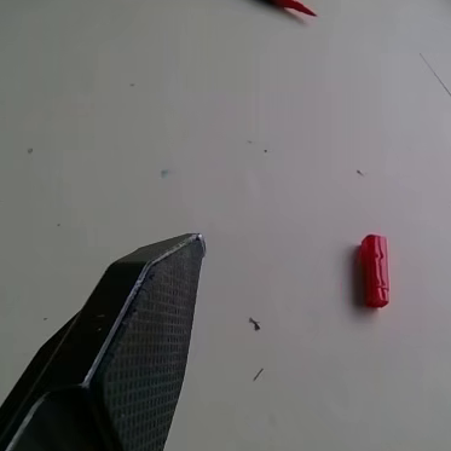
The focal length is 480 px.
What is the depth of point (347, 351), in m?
0.19
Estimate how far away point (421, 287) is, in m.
0.22
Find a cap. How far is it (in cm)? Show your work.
Location: (373, 272)
Endpoints: (371, 234), (377, 308)
Apparent size = √((377 - 371)² + (308 - 234)²) = 74 px
True size ≈ 3.4 cm
Depth = focal length × true size / apparent size = 480 × 3.4 / 74 = 22.1 cm
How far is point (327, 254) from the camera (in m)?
0.22
